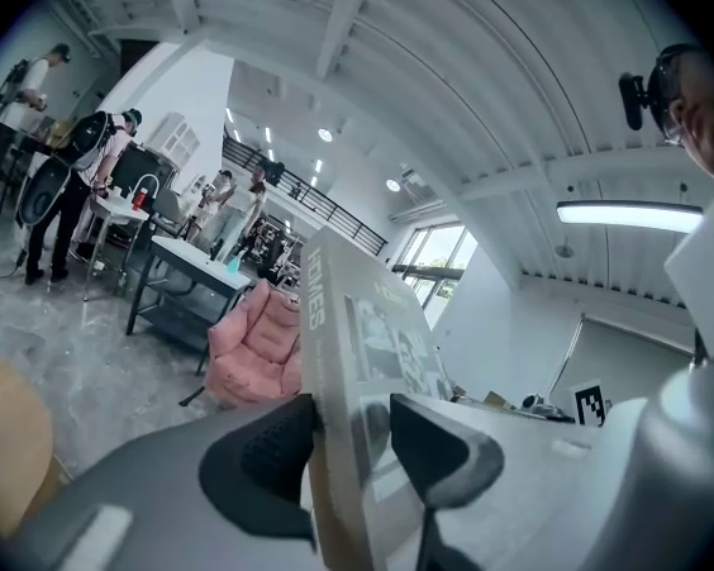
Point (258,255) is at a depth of 18 feet.
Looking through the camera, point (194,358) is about 4 feet away.
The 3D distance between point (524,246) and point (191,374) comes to 12 feet.
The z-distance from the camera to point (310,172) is 22 feet.
